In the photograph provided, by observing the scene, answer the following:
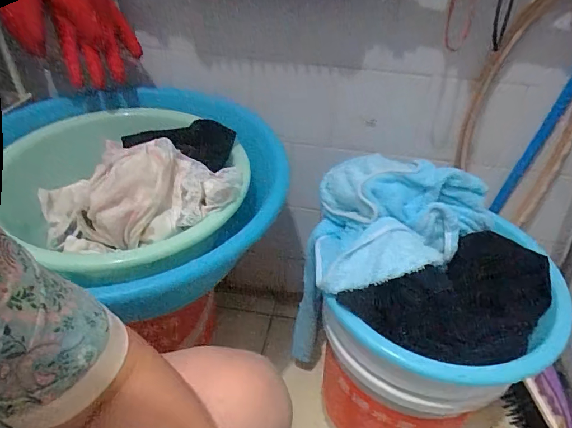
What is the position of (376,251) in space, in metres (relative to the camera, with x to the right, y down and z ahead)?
(0.117, 0.049, 0.530)

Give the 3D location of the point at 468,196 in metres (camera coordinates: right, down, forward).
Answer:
(0.264, -0.026, 0.596)

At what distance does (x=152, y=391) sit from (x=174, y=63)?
2.112ft

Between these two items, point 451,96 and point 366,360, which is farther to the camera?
point 451,96

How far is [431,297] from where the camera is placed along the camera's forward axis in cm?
52.7

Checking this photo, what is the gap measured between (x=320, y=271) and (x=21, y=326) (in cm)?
35.7

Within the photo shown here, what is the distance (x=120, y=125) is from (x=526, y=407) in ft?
3.071

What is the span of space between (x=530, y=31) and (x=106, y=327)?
26.03 inches

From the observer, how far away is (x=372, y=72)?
2.190 feet

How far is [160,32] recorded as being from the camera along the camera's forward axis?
74.2 cm

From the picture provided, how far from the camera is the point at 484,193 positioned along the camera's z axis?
613 mm

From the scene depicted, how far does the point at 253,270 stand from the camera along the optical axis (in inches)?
38.60

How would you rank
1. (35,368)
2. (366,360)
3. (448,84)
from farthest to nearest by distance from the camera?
(448,84)
(366,360)
(35,368)

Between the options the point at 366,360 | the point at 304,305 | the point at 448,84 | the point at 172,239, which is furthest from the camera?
the point at 304,305

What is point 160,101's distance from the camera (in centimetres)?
73.0

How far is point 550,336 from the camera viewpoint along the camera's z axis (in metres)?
0.497

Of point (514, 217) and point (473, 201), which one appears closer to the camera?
point (473, 201)

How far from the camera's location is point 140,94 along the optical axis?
733 millimetres

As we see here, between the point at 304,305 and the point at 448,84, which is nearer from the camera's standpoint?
the point at 448,84

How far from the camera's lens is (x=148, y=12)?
713mm

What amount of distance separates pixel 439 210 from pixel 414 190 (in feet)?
0.140

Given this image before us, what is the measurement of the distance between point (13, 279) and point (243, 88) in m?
0.592

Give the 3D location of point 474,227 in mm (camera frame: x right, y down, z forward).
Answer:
(279, 19, 606)
